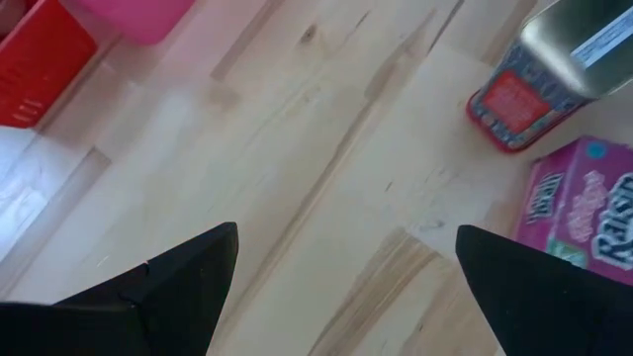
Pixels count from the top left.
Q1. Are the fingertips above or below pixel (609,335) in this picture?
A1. above

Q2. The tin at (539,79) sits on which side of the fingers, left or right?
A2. right

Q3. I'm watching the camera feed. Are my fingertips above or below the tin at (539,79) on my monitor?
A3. below

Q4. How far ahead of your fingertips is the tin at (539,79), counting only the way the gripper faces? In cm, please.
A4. approx. 5.3 cm

